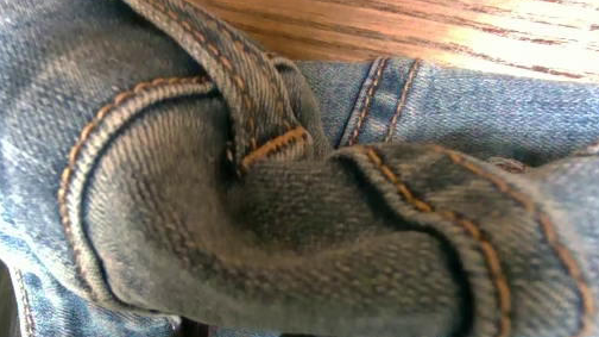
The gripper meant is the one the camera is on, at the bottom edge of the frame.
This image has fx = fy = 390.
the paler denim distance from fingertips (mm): 46
